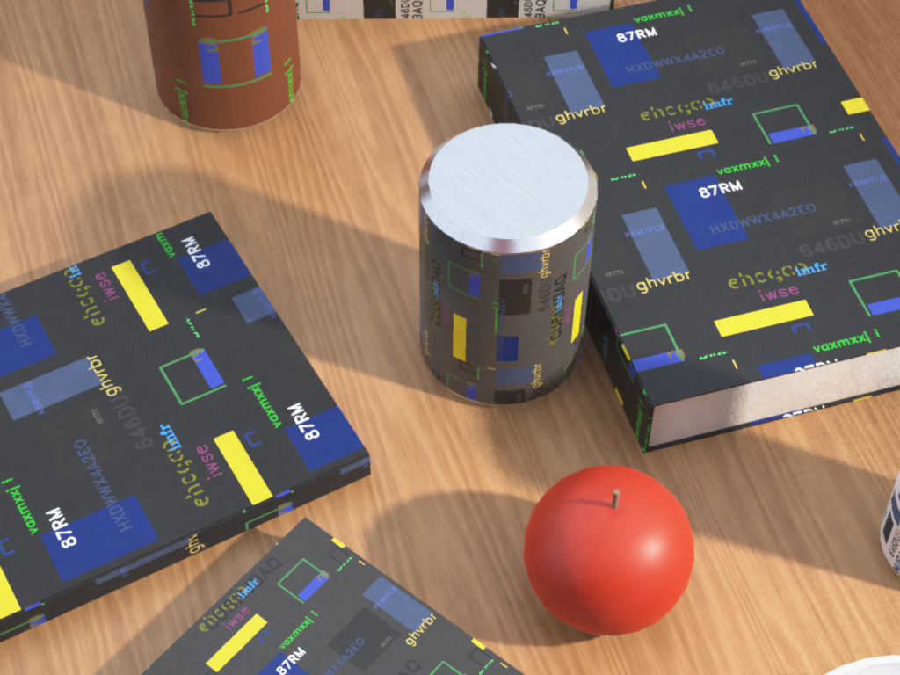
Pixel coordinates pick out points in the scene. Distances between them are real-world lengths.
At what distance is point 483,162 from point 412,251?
12.4cm

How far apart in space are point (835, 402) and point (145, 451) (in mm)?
306

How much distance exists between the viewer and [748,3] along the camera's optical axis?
94.4 cm

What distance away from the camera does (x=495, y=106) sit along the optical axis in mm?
928

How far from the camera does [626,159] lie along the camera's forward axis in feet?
2.865

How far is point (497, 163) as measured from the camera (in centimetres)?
76.6

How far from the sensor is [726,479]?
31.49 inches

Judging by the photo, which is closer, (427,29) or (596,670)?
(596,670)

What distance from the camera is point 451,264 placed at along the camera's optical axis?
0.758 m

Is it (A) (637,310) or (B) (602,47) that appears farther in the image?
(B) (602,47)

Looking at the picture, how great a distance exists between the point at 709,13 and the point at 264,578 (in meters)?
0.386

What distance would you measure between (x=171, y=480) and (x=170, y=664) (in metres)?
0.089

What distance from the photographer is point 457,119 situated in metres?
0.939

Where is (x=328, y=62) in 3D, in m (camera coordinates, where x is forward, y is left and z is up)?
(0.964, 0.064, 0.144)

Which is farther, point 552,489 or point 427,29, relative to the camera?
point 427,29

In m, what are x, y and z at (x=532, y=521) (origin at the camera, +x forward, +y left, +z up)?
(0.732, -0.033, -0.073)

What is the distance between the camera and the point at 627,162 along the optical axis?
872 mm
